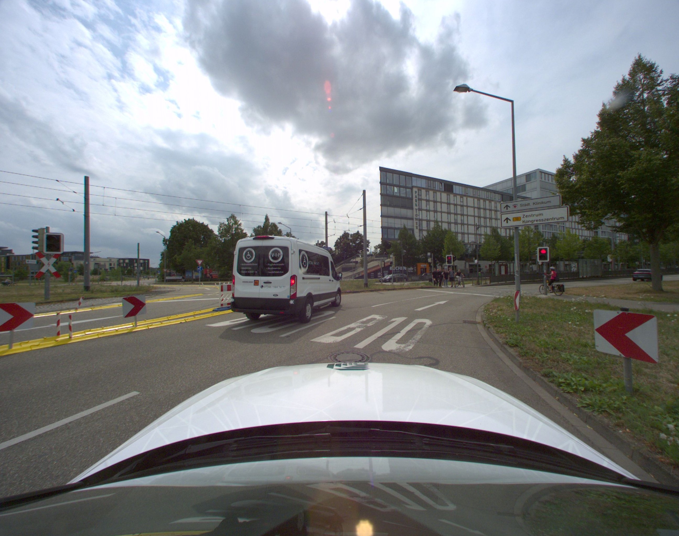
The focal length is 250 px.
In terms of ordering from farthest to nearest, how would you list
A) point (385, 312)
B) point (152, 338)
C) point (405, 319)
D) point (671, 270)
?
1. point (671, 270)
2. point (385, 312)
3. point (405, 319)
4. point (152, 338)

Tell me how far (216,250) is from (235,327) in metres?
43.7

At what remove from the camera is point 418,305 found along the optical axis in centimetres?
1167

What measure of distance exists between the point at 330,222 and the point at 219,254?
88.9 ft

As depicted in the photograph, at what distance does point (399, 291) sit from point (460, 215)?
230 feet

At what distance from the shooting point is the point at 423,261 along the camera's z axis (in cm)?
5943

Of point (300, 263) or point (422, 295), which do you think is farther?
point (422, 295)

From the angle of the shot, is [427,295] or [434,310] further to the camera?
[427,295]

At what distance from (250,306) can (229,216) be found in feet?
162

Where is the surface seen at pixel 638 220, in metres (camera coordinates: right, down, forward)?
(19.04, -2.92, 16.44)

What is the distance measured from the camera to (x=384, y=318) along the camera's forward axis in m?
8.50

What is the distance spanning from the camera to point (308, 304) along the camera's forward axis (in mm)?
7752

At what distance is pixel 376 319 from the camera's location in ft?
27.3

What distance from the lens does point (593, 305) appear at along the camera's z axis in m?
11.0

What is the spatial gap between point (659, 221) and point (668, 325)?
44.7ft

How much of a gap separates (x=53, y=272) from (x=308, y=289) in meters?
13.6

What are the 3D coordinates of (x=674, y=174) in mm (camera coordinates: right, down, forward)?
(17019, -4682, 13089)

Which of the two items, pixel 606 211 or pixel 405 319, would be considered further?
pixel 606 211

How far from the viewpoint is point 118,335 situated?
6150mm

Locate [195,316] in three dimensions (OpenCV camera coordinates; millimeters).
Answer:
(-5231, 1725, 8922)

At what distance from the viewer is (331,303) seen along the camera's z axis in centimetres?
1094

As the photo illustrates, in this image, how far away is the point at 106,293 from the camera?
1904 centimetres

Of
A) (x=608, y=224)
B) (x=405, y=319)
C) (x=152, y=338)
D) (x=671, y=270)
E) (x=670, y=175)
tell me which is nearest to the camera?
(x=152, y=338)
